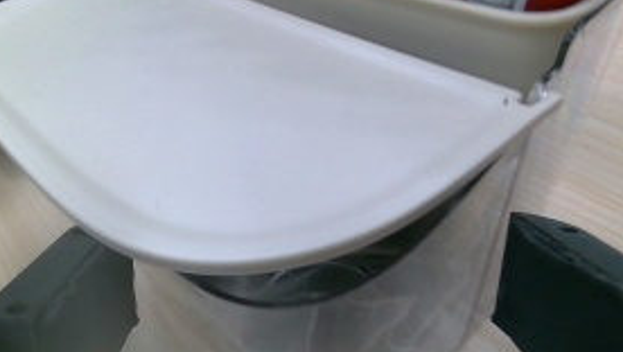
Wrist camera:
Comparing the spot at pixel <497, 82> with the spot at pixel <606, 82>, the nearer to the camera is the spot at pixel <497, 82>.
Comparing the spot at pixel <310, 292> and the spot at pixel <355, 23>, the smaller distance from the camera belongs to the spot at pixel <310, 292>.
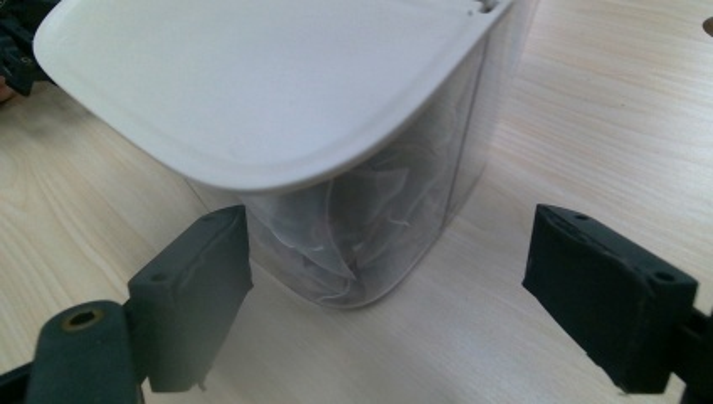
Comparing the spot at pixel <357, 182> with the spot at pixel <676, 364>, the nearer to the camera is the spot at pixel <676, 364>.
Comparing the spot at pixel <402, 287> and the spot at pixel <528, 367>, the smaller distance from the camera belongs to the spot at pixel <528, 367>.
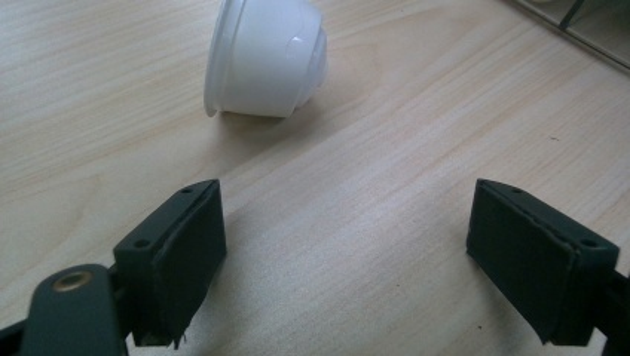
Comparing the spot at pixel <361, 126> with the spot at pixel <535, 45>, the nearer to the camera is the spot at pixel <361, 126>.
Comparing the spot at pixel <278, 310> and the spot at pixel <348, 79>, the smaller distance from the camera belongs to the spot at pixel <278, 310>.
